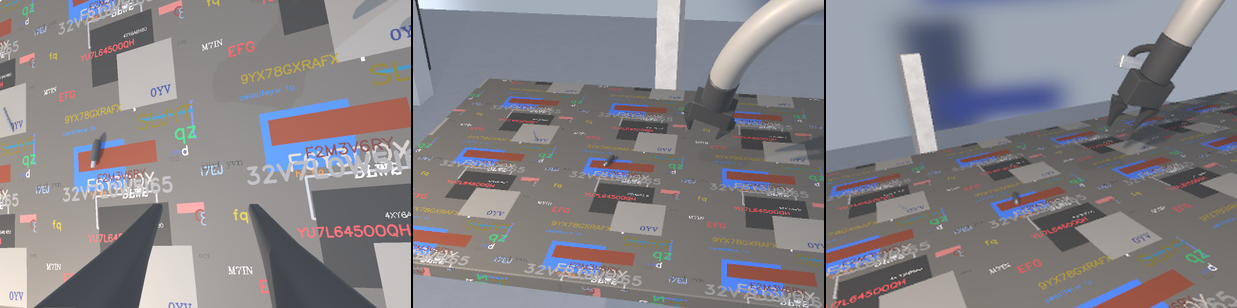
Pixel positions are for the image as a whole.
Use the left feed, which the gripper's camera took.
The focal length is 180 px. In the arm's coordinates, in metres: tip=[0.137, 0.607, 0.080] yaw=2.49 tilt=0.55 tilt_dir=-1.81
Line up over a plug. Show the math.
Plug: pixel (95, 152)
Spot straight below the gripper: (229, 185)
Error right in the image ≈ -0.207 m
Error up in the image ≈ 0.047 m
Image right, in the arm's axes = (cos(yaw), sin(yaw)) = (cos(2.49), sin(2.49)) = (-0.795, 0.606)
Image up, in the arm's axes = (-sin(yaw), cos(yaw)) = (-0.606, -0.795)
Move = error right × image right + error up × image up = -0.207 × (-0.795, 0.606) + 0.047 × (-0.606, -0.795) = (0.136, -0.163) m
Target = tip + move = (0.137, 0.607) + (0.136, -0.163) = (0.273, 0.444) m
Length of the move = √(0.136² + (-0.163)²) = 0.212 m
Already lined up (within 0.02 m)? 0.212 ≥ 0.02, so no
